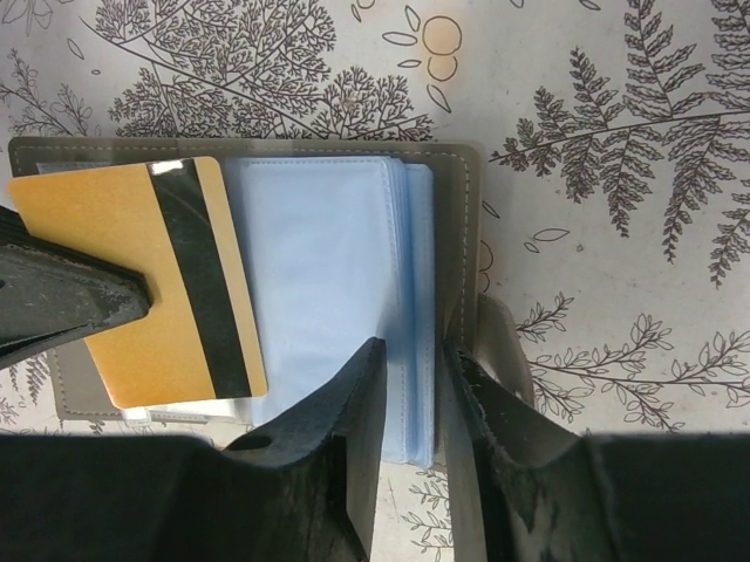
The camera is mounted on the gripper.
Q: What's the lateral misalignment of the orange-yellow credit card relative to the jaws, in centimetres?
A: Left by 8.0cm.
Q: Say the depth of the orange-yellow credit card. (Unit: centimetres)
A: 14.6cm.
